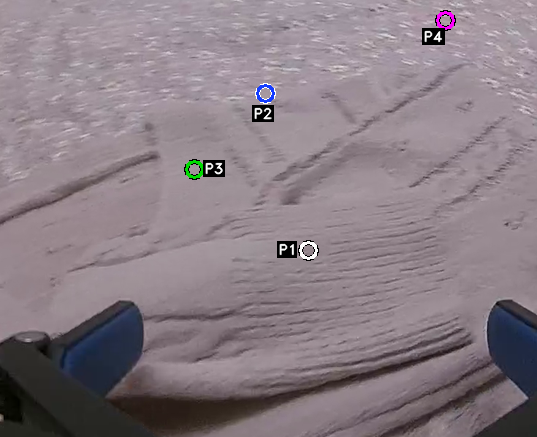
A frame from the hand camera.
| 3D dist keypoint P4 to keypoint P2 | 6.1 inches |
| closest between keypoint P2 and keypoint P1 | keypoint P1 |
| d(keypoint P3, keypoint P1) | 3.7 inches |
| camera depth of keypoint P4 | 14.2 inches |
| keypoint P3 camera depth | 10.8 inches |
